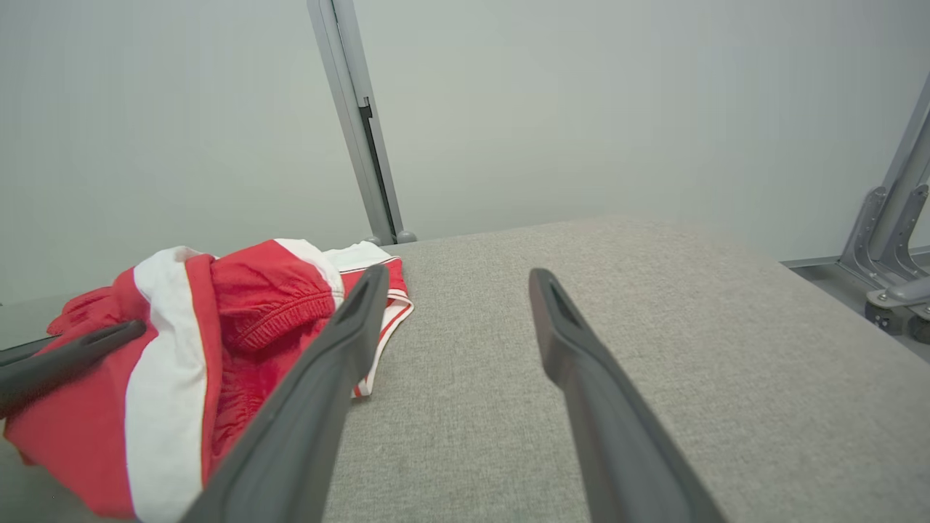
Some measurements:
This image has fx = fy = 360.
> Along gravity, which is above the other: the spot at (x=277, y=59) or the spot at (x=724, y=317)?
the spot at (x=277, y=59)
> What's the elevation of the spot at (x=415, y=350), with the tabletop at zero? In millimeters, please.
about 0 mm
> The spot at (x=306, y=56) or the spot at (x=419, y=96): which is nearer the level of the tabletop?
the spot at (x=419, y=96)
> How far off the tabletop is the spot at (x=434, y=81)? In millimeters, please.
about 140 mm
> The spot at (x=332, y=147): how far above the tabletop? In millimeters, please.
about 55 mm
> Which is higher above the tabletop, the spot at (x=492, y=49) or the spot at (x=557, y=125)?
the spot at (x=492, y=49)
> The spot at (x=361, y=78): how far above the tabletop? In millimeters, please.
about 157 mm
